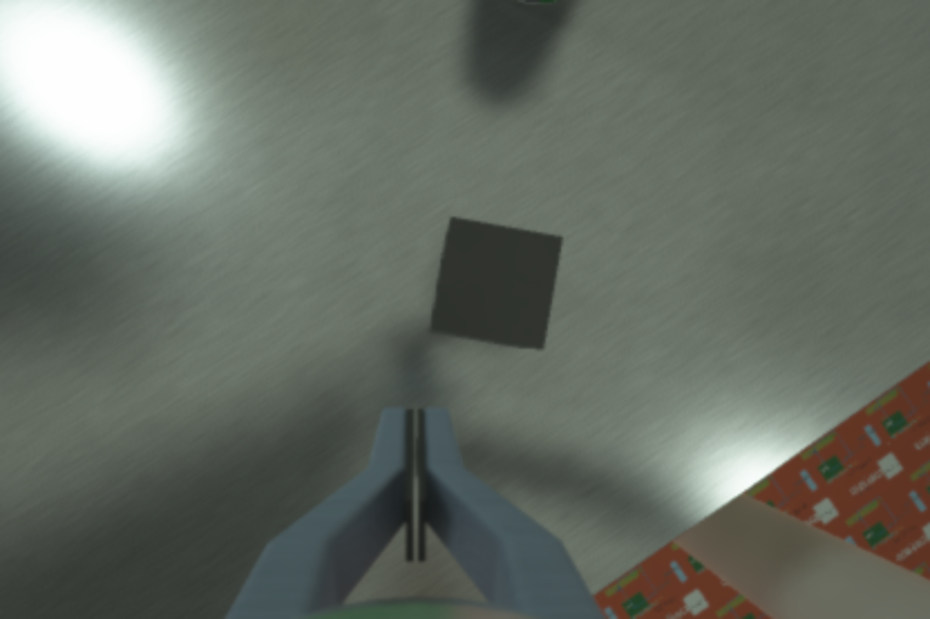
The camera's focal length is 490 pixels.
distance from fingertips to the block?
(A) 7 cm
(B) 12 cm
B

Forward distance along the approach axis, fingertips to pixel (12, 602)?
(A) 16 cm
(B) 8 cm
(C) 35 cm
B

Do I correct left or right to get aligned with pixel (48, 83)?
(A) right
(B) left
B

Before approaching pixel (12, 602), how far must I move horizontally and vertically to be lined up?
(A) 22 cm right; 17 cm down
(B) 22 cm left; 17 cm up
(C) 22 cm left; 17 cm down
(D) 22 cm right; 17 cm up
C

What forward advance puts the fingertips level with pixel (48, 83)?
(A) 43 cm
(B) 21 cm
B

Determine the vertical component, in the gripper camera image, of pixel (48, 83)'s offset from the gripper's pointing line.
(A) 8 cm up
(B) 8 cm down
A

